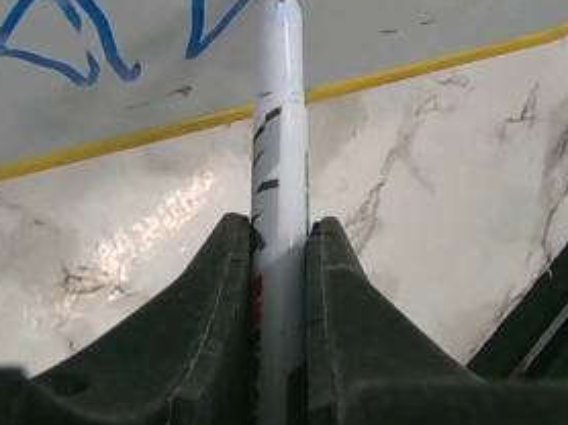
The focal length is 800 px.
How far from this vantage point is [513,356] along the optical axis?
0.336 metres

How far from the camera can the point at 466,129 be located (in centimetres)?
31.6

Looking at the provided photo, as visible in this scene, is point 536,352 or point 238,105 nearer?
point 238,105

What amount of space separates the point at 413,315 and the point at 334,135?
0.245 ft

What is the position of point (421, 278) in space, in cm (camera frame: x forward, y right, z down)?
(30.3, 5.2, 2.5)

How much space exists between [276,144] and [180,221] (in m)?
0.121

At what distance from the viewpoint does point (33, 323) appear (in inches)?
8.99

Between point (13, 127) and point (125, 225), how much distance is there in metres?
0.073

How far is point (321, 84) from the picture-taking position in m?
0.209

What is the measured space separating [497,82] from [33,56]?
0.221 meters

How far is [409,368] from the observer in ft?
0.270

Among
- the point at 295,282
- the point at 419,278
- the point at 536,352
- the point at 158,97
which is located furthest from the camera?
the point at 536,352

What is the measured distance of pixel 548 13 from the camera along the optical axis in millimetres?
215

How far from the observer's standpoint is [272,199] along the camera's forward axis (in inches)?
5.20

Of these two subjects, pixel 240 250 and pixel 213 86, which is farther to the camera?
pixel 213 86

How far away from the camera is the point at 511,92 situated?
1.084 ft

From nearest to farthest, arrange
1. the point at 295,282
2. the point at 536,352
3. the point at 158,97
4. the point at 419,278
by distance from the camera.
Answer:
the point at 295,282 < the point at 158,97 < the point at 419,278 < the point at 536,352

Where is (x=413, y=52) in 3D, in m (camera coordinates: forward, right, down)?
(0.209, 0.035, -0.043)

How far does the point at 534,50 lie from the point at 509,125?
0.038 meters

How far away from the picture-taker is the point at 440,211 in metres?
0.309

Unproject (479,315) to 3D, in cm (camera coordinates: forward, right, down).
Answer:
(31.9, 7.7, 4.0)

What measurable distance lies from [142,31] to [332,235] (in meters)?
0.060
